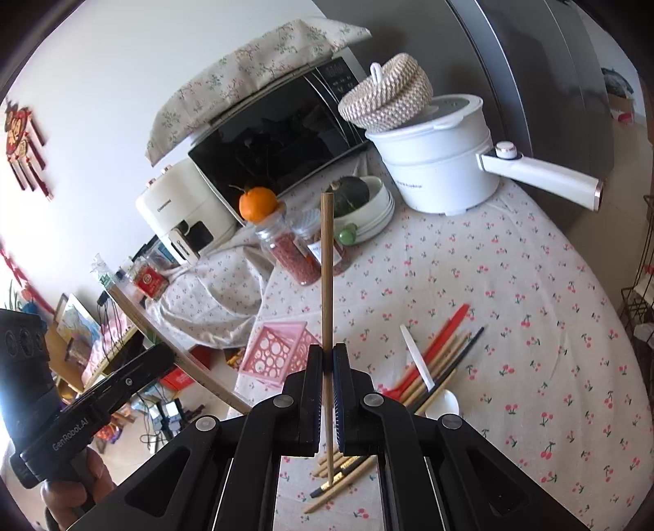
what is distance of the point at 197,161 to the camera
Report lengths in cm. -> 48.6 cm
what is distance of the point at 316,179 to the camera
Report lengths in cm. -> 63.3 cm
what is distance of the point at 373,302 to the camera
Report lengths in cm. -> 38.4 cm
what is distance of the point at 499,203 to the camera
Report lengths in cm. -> 36.2 cm
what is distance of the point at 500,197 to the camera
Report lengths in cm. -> 37.0 cm
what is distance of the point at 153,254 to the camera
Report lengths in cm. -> 71.7 cm
